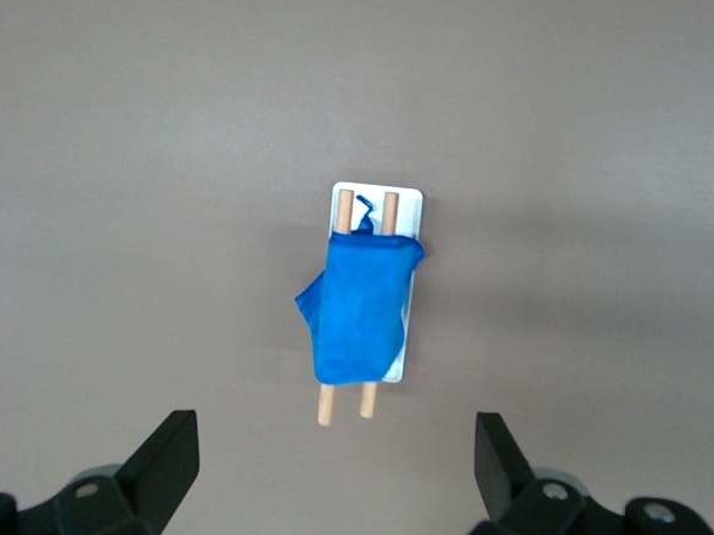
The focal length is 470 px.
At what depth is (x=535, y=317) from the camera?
1.847 feet

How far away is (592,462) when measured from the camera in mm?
585

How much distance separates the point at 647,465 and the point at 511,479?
597 mm

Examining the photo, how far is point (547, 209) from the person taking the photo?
54.0cm

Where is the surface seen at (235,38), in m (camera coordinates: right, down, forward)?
(-0.143, -0.270, 0.553)

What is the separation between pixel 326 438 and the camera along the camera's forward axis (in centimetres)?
62.6

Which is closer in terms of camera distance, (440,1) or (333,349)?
(333,349)

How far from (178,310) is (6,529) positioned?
1.790 ft

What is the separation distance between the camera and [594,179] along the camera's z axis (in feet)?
1.73

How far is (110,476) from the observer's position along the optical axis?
0.12m

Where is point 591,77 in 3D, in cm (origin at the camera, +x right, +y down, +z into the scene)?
(26.0, -21.0, 51.0)

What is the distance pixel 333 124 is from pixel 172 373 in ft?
1.28

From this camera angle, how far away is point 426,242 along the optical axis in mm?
565

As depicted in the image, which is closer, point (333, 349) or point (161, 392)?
point (333, 349)

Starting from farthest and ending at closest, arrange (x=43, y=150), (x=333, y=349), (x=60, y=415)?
(x=60, y=415)
(x=43, y=150)
(x=333, y=349)

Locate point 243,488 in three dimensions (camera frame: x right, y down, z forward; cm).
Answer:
(-15.6, 30.6, 65.5)

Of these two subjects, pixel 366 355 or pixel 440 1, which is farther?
pixel 440 1

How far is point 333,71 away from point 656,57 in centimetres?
35.5

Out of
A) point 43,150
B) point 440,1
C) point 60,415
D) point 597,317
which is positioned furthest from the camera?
point 60,415

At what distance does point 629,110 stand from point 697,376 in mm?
324

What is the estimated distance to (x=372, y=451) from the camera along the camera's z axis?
2.037ft

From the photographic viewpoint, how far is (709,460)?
22.25 inches

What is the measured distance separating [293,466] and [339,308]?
302 millimetres
